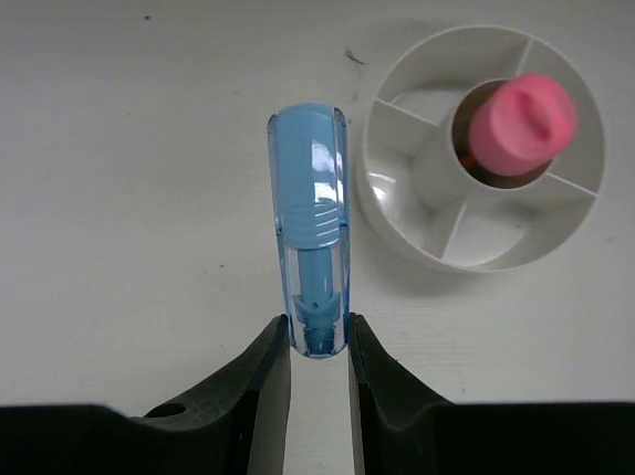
With the gripper opened to 0.01 meters, will the blue pen near 308,132 fit between the fingers? Answer yes or no.
Answer: No
how far away is the round pink cap near 524,126 from the camera in this shot
Tell me briefly.
Answer: Somewhere near 0.200 meters.
Measure longest side of the blue pen near 308,132. Tell me briefly.
Answer: 0.083 meters.
Length of the straight line joining the blue pen near 308,132 and the round pink cap near 524,126? Answer in a sentence.
Answer: It's about 0.116 meters.
